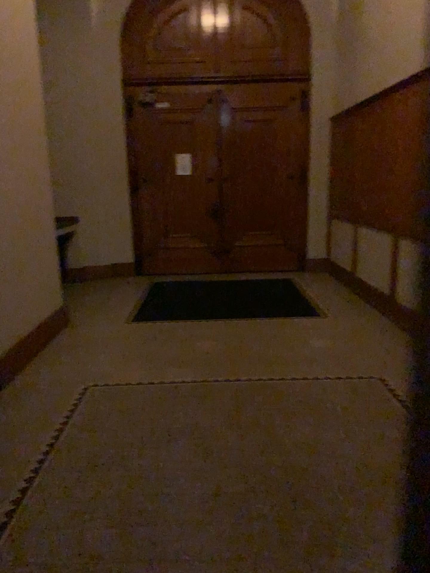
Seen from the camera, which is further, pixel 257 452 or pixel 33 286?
pixel 33 286

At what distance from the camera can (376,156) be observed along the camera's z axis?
15.4 ft

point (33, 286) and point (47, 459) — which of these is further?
point (33, 286)

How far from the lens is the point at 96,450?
2570 mm

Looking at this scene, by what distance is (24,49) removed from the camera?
4.20 metres

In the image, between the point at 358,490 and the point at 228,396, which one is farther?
the point at 228,396

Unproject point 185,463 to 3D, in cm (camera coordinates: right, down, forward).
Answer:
(-14, 94, 243)

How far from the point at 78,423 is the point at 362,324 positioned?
9.48ft

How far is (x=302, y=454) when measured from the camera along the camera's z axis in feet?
8.14

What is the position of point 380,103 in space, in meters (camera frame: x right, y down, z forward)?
(1.60, -1.71, 4.58)

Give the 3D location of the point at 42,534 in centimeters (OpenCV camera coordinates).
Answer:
(-71, 105, 196)

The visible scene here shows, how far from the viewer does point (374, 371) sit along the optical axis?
3506 mm

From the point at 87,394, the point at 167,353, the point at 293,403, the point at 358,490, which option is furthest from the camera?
the point at 167,353

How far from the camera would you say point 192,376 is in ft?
11.6

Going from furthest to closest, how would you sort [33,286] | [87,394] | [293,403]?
[33,286], [87,394], [293,403]

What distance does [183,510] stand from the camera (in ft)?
6.84

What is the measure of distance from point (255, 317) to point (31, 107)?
9.75 ft

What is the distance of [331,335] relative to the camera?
14.1 ft

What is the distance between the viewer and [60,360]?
12.7 feet

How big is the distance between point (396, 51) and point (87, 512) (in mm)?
4396

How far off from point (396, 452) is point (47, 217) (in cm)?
388

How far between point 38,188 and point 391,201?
336 cm

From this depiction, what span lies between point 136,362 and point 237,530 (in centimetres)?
202
